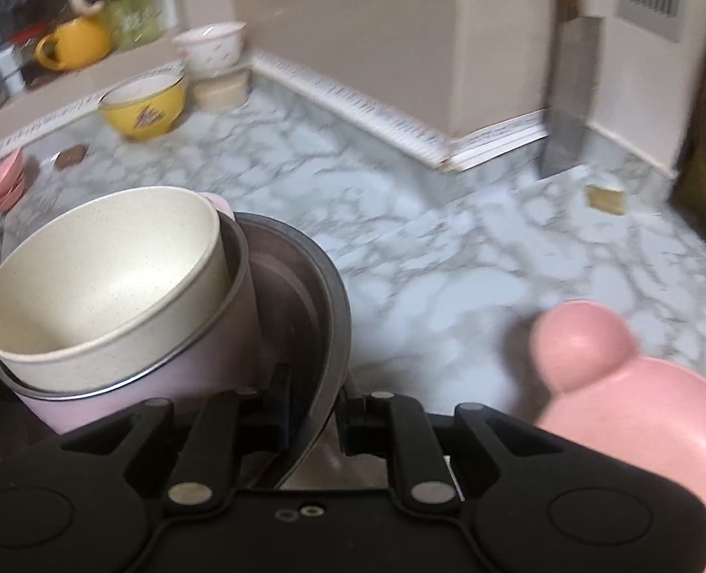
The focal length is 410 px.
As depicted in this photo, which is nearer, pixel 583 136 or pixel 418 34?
pixel 418 34

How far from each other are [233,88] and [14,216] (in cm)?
38.1

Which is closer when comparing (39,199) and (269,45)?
(39,199)

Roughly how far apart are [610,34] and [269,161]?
1.450 feet

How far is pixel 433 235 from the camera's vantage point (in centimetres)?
37.0

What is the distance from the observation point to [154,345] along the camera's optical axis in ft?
0.35

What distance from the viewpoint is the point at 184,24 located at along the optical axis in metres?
0.56

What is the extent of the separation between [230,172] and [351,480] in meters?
0.36

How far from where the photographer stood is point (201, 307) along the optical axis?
11.9 cm

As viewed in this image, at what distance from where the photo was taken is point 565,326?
232mm

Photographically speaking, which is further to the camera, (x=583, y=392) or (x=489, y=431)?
(x=583, y=392)

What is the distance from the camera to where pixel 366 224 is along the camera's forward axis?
38.2cm

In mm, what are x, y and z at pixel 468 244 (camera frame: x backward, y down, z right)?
(-362, -37, 105)

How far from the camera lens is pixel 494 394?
0.26m

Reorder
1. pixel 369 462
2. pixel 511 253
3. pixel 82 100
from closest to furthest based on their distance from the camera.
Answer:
pixel 369 462
pixel 511 253
pixel 82 100

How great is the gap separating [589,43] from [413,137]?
24.0 cm

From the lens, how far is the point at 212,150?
19.34 inches

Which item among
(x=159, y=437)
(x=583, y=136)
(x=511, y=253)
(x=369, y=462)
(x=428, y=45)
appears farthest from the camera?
(x=583, y=136)

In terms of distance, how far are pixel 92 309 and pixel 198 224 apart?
0.219ft

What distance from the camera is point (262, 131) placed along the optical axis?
52.0 centimetres

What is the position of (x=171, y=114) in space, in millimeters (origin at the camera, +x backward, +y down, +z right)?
(-507, -245, -252)

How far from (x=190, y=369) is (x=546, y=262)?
325mm

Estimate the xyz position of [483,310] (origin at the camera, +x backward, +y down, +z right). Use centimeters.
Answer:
(-31.3, 1.9, 10.3)
